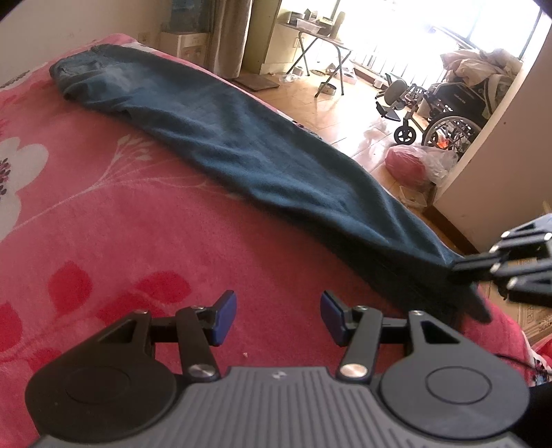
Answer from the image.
The depth at point (363, 113) is one hundred seventy-five centimetres.
The depth at point (292, 236) is twenty-six centimetres.
The depth at point (214, 150) is twenty-nine centimetres.
The depth at point (214, 120) is thirty-three centimetres.
